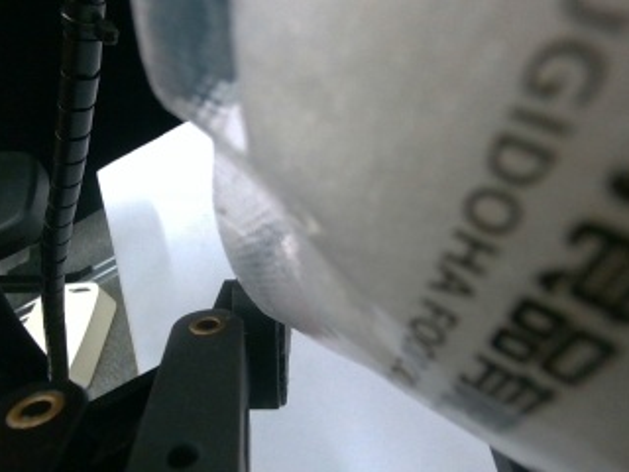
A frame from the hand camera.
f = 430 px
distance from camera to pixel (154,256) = 30.2 centimeters
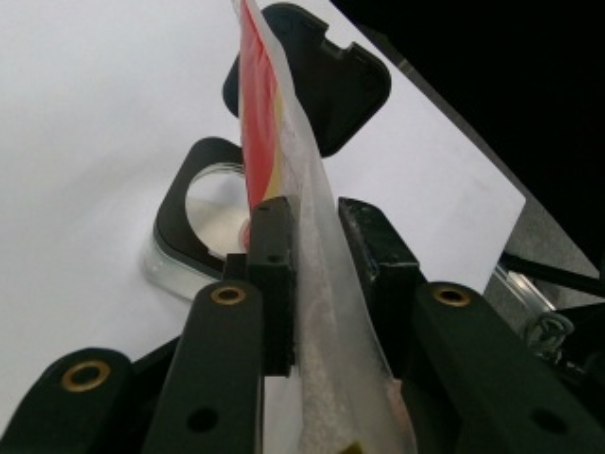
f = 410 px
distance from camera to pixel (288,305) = 8.2 centimeters
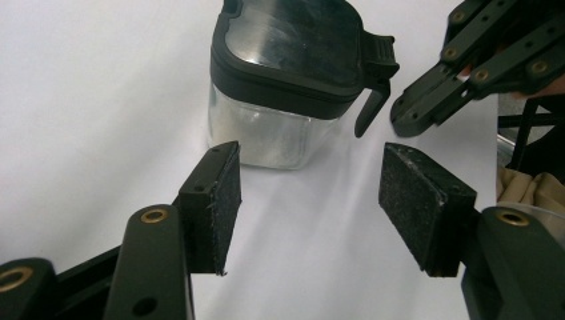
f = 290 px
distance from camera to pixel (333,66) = 13.6 centimeters
